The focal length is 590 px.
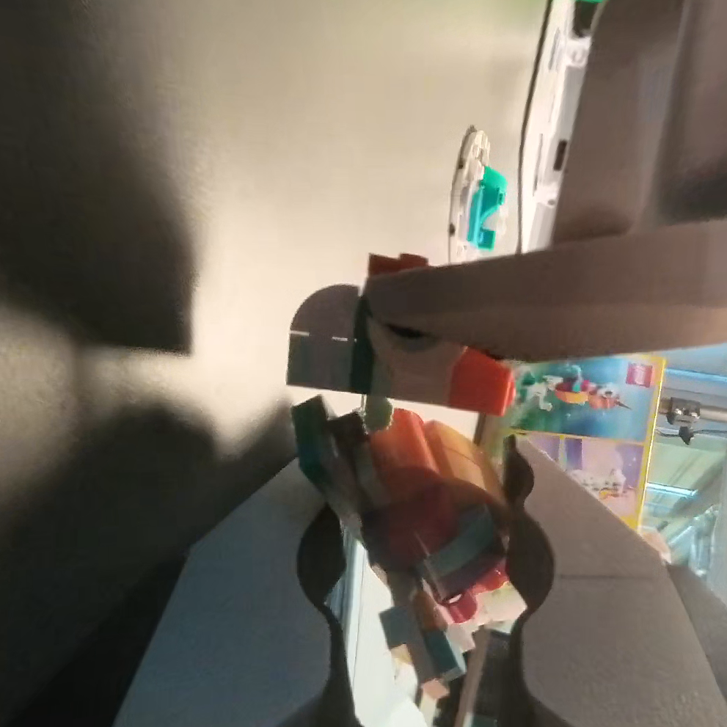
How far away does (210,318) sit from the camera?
102mm

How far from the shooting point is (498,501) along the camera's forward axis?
0.346 feet

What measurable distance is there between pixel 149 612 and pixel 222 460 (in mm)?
32

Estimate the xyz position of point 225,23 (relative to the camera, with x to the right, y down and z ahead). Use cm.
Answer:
(-1.8, -4.6, 10.2)

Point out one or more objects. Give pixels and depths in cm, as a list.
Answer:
- lego model (428, 520): 9.9 cm
- lego box (587, 421): 48.4 cm

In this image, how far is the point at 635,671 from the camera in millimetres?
64

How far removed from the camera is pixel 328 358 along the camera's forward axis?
91 millimetres

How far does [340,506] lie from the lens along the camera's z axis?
0.331 feet

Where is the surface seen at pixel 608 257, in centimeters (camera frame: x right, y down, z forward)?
(3.2, -1.2, 7.7)

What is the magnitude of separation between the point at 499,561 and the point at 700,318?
0.174ft

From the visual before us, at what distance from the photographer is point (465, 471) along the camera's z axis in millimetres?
104

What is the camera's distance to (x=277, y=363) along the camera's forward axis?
126 mm

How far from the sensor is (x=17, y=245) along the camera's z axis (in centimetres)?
6.9
